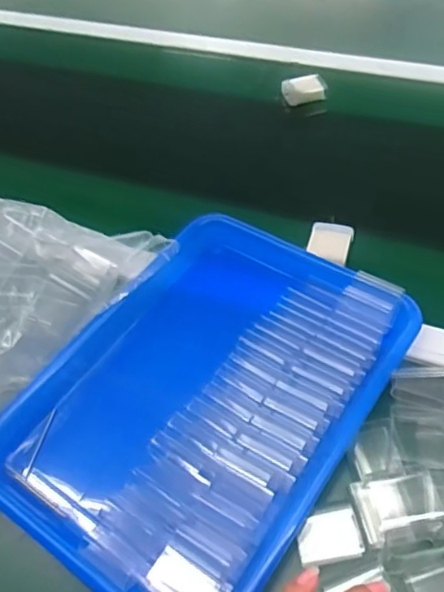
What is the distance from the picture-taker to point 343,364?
1.547 feet

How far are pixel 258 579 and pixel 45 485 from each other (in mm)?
182

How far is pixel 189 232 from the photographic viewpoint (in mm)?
564

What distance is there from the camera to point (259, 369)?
0.464 metres

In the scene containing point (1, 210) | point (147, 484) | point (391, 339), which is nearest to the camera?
point (147, 484)

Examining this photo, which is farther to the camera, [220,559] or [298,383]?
[298,383]

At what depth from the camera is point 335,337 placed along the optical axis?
1.577 ft

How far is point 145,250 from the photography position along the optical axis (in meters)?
0.544

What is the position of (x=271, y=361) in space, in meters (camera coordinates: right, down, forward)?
(0.041, 0.054, 0.468)

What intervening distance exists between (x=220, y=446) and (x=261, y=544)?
0.254ft

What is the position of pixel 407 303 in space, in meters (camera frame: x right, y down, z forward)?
(0.158, 0.006, 0.484)

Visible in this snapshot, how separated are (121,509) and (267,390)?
0.466 ft

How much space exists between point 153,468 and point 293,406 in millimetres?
120

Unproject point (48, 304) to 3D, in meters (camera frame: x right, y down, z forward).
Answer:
(-0.148, 0.007, 0.493)

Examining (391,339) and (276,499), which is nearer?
(276,499)

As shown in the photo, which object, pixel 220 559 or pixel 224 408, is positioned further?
pixel 224 408

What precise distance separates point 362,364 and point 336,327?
3.8cm

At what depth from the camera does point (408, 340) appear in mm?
471

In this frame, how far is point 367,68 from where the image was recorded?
0.802 metres

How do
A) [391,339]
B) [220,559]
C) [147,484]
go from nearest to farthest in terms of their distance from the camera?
[220,559]
[147,484]
[391,339]

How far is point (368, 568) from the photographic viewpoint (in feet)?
1.278

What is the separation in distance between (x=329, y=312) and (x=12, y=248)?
0.283 metres

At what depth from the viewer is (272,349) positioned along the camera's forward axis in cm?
47.2
